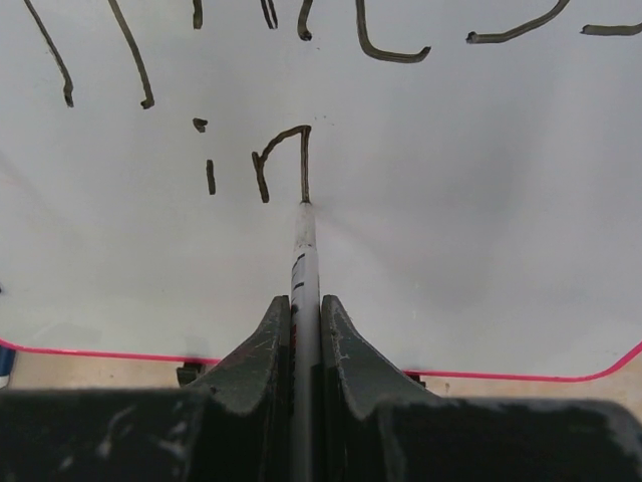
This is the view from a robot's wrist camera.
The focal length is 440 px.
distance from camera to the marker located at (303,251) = 160 millimeters
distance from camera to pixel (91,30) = 135 millimeters
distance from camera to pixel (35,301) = 250 millimeters
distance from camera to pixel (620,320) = 243 millimeters
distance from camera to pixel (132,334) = 275 millimeters
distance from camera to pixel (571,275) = 215 millimeters
